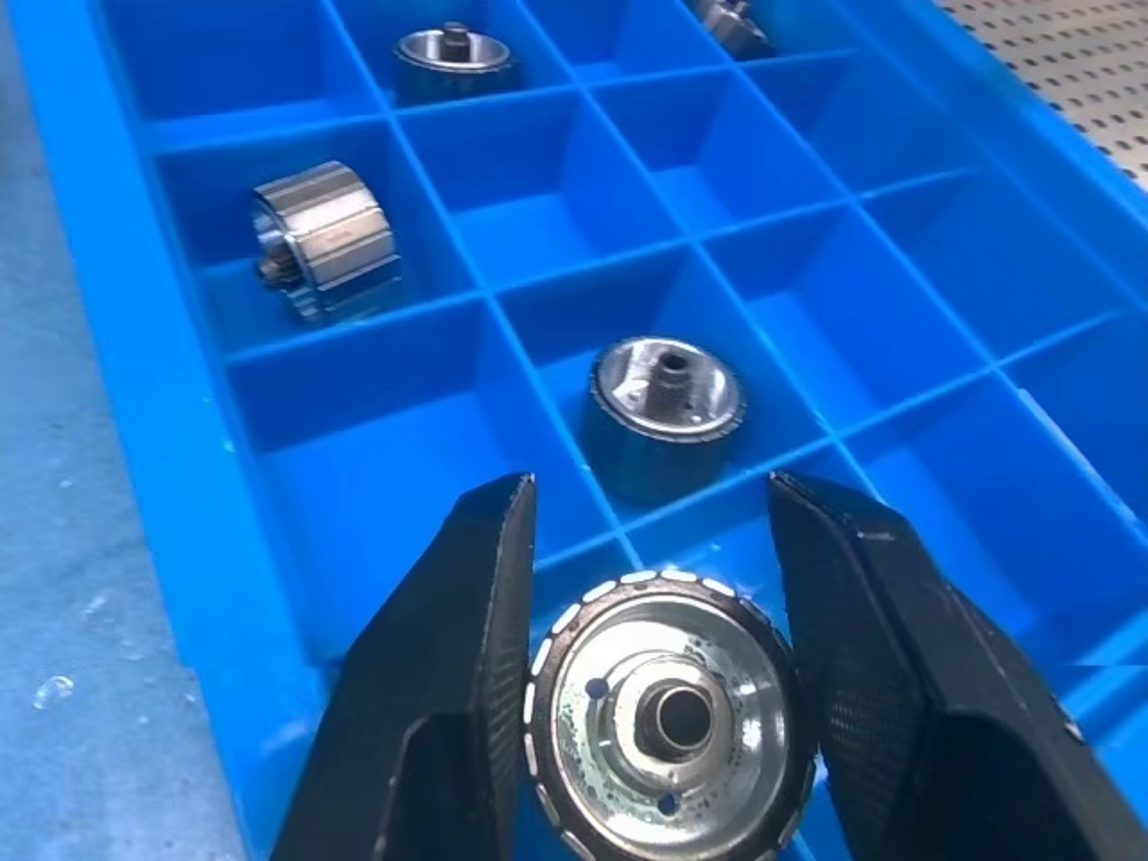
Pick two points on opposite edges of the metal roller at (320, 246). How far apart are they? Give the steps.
Real size ≈ 3.1 cm
Edges: (259, 268), (388, 224)
Size in the image = √((388 − 259)² + (268 − 224)²) = 136 px
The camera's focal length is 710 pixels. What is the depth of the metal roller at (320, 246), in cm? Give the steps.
Depth = focal length × real size ÷ size in the image = 710 × 3.1 ÷ 136 = 16.2 cm
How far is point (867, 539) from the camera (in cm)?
8.0
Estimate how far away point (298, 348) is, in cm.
13.5
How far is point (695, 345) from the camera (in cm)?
16.5
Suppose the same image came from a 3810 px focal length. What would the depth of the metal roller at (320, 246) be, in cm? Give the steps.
Depth = focal length × real size ÷ size in the image = 3810 × 3.1 ÷ 136 = 86.8 cm
